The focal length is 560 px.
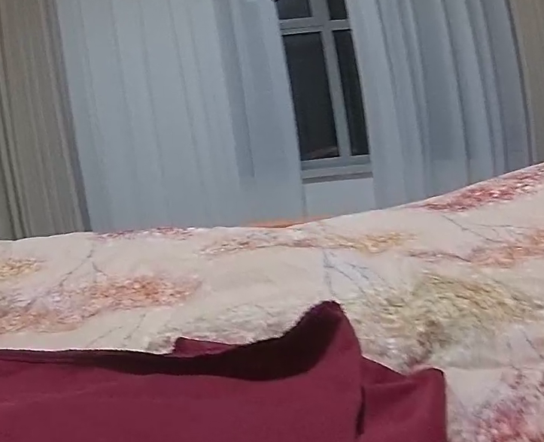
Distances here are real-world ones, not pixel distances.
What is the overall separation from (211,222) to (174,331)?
2444 mm

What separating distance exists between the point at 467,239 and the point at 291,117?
224.5cm

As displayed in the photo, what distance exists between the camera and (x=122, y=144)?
291.3cm

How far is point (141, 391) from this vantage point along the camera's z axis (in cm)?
35.1

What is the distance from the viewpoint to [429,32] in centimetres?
280.4

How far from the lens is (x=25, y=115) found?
2.84 m

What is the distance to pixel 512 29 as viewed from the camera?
108.87 inches

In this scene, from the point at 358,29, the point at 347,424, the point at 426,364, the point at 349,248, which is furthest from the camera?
the point at 358,29

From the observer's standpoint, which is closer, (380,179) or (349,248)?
(349,248)

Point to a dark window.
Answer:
[314, 47]

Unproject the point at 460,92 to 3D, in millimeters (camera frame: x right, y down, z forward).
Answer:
(1000, -713, 2829)

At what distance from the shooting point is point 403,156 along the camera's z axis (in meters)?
2.87

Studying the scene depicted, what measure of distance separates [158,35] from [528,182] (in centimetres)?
238.2

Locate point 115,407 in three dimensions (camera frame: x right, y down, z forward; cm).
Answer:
(-9.7, 11.5, 32.6)

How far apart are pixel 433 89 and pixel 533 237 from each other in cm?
235.0

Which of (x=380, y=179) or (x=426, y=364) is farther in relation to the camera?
(x=380, y=179)

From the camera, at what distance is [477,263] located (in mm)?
593

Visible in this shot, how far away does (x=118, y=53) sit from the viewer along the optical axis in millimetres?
2859
